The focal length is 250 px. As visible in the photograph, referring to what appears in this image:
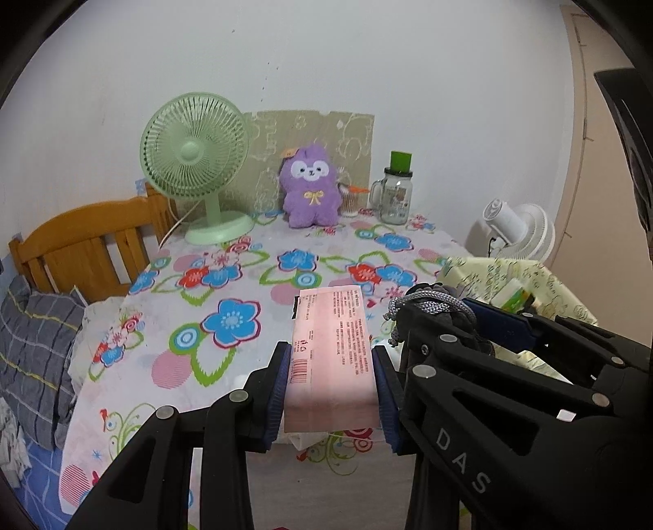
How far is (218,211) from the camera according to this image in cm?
53.4

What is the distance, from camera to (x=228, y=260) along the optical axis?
1.475ft

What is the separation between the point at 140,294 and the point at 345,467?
0.412 m

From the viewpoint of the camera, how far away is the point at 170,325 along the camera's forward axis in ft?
0.983

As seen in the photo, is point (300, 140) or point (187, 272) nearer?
point (187, 272)

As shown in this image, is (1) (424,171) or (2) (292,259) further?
(1) (424,171)

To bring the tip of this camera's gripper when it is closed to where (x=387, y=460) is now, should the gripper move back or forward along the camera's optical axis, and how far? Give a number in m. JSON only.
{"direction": "forward", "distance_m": 0.048}

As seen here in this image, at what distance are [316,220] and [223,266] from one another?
248 mm

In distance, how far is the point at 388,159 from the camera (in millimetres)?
659

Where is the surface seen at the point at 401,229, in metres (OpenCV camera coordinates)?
(0.181, -0.139, 0.602)

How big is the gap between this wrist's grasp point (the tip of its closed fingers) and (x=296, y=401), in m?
0.040

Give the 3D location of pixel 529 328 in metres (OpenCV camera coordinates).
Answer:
(0.100, 0.022, 0.095)

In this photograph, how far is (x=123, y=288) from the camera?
25.91 inches

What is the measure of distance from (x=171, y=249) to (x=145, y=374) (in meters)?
0.348

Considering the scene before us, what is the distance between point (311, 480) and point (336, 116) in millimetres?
733

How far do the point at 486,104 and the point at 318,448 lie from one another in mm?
1016

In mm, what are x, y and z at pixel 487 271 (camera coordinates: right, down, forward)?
(209, -18, 284)

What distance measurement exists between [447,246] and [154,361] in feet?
1.978

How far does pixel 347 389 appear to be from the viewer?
97 mm

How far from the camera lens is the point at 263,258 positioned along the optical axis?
45.7 centimetres

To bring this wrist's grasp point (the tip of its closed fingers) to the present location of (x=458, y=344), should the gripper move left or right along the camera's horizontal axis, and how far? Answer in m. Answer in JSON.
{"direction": "right", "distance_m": 0.046}

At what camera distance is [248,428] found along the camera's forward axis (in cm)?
6.6

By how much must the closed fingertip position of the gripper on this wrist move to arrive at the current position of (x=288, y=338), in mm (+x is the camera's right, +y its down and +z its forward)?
(-50, 30, 170)

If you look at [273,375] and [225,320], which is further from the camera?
[225,320]

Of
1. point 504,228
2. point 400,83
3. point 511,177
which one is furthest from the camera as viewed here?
point 511,177

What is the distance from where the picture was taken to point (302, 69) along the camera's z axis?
466 mm

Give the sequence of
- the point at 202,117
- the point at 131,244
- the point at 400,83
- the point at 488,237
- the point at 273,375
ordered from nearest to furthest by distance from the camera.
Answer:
the point at 273,375, the point at 202,117, the point at 400,83, the point at 131,244, the point at 488,237
